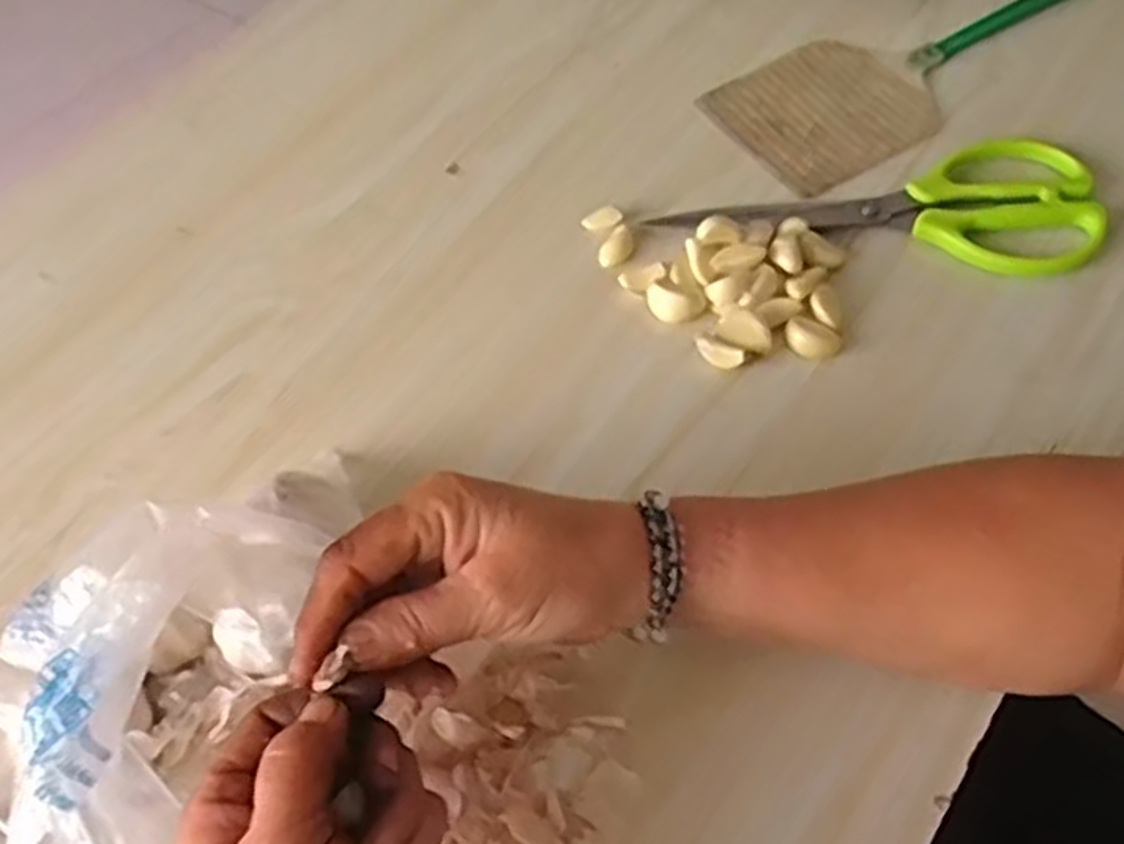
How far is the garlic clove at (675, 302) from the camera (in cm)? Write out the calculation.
Opposite edges: (644, 295), (703, 314)
Actual size ≈ 3.2 cm
Size in the image = √((703 − 644)² + (314 − 295)²) = 62 px
Focal length ≈ 1010 px
Depth = focal length × actual size / size in the image = 1010 × 3.2 / 62 = 52.1 cm
